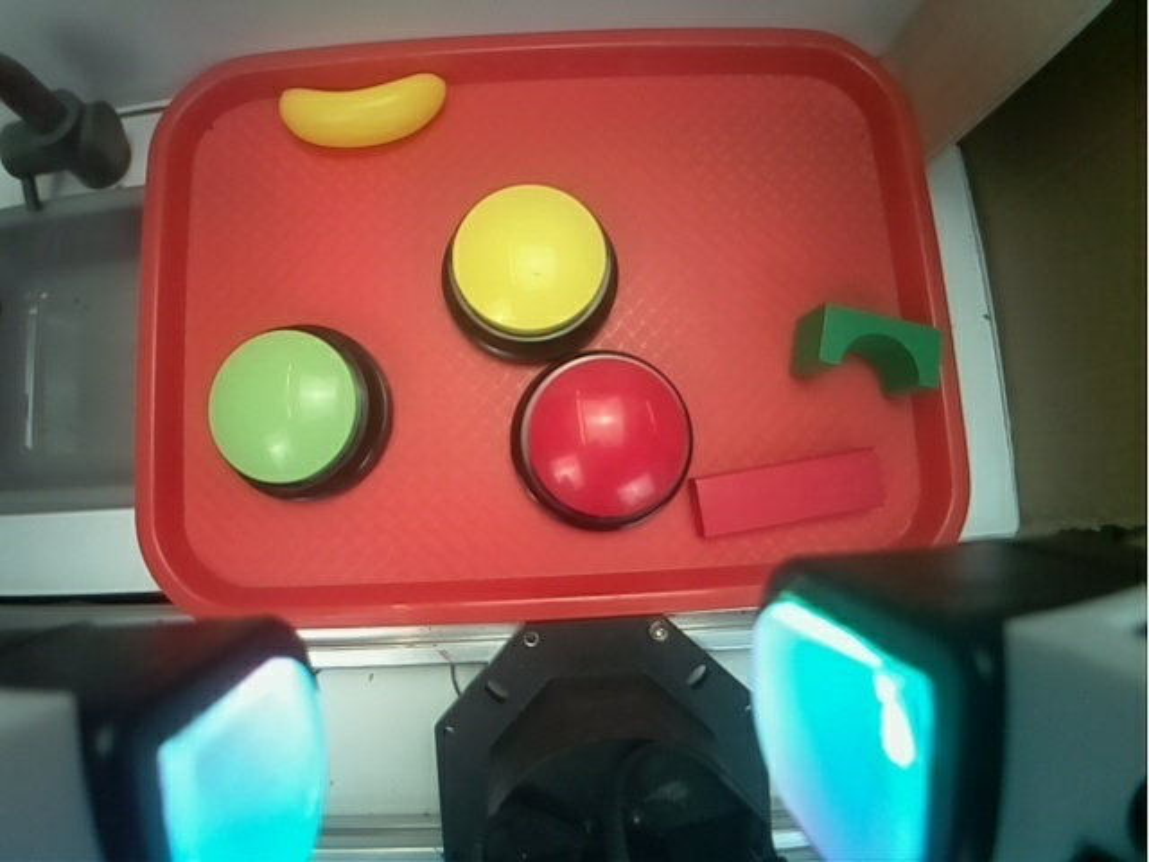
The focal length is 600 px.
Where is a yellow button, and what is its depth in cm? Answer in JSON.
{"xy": [530, 266], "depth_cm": 26.2}
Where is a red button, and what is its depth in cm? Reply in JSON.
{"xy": [602, 435], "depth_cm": 26.7}
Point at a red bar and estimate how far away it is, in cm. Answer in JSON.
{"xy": [792, 491], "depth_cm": 28.6}
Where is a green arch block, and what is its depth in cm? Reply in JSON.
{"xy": [868, 345], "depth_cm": 29.0}
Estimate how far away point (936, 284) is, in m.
0.294
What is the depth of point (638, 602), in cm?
27.8
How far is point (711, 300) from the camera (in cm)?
30.6
